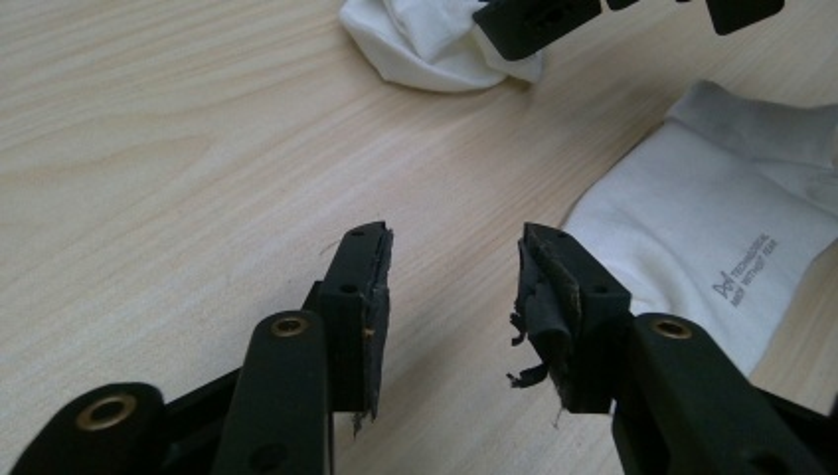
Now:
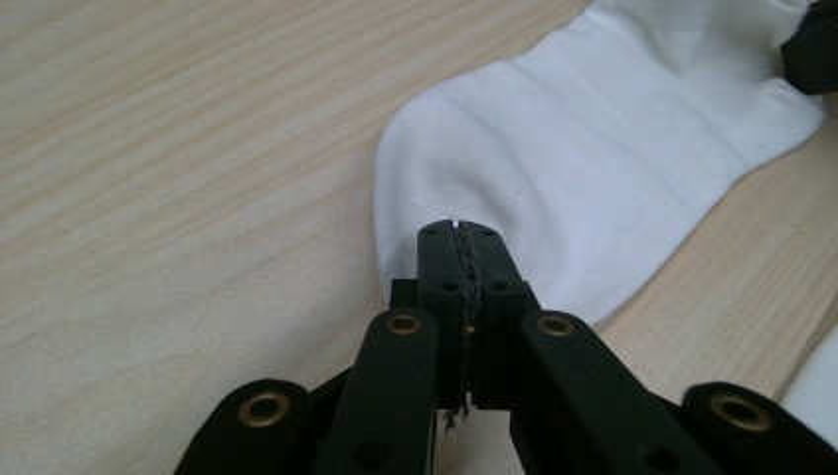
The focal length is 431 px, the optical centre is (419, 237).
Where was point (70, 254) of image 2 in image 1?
[114, 80]
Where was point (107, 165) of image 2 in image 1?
[137, 34]
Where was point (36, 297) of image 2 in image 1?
[92, 101]
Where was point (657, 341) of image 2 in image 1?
[515, 153]
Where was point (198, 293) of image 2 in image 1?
[203, 107]
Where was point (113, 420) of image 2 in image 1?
[148, 167]
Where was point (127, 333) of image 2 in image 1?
[155, 124]
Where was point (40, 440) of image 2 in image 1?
[101, 173]
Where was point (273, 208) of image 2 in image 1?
[255, 66]
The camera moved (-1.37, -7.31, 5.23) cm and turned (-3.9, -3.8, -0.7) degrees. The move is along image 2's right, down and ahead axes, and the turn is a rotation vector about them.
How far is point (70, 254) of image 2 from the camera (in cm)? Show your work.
Match in image 1: (114, 80)
Lens distortion: small
Without the rotation = (114, 80) rotated by (3.9, 3.8, 0.7) degrees = (150, 50)
Parallax in y = 50 − 254 = -204 px
Pixels from centre = 50 − 237 = -187 px
Depth = (focal length × move down − pixels from centre × move ahead) ÷ parallax = (431 × (-7.31) − (-187) × 5.23) ÷ (-204) = (-3150.61 − (-978.01)) ÷ (-204) = -2172.6 ÷ (-204) = 10.7 cm
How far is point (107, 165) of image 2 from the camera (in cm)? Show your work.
Match in image 1: (137, 34)
Lens distortion: small
Without the rotation = (137, 34) rotated by (3.9, 3.8, 0.7) degrees = (170, 3)
Parallax in y = 3 − 165 = -162 px
Pixels from centre = 3 − 237 = -234 px
Depth = (focal length × move down − pixels from centre × move ahead) ÷ parallax = (431 × (-7.31) − (-234) × 5.23) ÷ (-162) = (-3150.61 − (-1223.82)) ÷ (-162) = -1926.79 ÷ (-162) = 11.9 cm
